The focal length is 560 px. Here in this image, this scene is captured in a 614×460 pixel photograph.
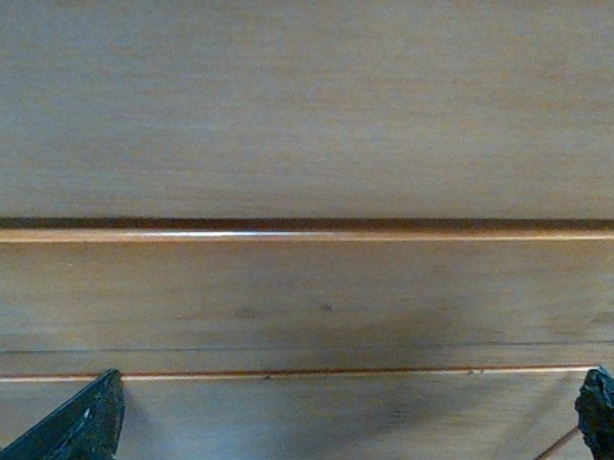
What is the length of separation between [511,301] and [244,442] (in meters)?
0.07

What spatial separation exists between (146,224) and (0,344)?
0.130 feet

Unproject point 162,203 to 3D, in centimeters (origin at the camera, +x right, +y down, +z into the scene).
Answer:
(-1.7, -0.3, 6.5)

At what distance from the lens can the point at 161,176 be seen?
6.3 centimetres

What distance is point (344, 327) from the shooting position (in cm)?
8.5

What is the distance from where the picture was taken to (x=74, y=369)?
9.5 cm

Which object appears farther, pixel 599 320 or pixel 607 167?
pixel 599 320

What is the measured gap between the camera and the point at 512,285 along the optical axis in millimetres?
79

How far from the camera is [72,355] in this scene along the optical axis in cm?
9.1

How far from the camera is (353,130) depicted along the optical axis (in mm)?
59

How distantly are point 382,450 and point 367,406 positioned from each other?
2.9cm

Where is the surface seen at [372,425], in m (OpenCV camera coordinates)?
(0.014, 0.042, 0.119)

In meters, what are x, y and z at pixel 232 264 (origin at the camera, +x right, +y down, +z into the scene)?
(-0.010, 0.005, 0.072)

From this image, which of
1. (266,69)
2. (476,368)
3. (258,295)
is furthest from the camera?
(476,368)

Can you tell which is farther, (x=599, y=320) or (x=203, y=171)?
(x=599, y=320)

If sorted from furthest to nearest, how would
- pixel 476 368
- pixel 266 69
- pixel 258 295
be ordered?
pixel 476 368 → pixel 258 295 → pixel 266 69

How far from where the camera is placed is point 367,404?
0.11 meters

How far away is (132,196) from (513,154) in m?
0.04

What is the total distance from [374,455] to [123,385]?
0.07 m

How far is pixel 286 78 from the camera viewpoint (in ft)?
0.18

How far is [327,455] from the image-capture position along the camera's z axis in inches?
5.22

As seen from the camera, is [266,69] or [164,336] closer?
[266,69]
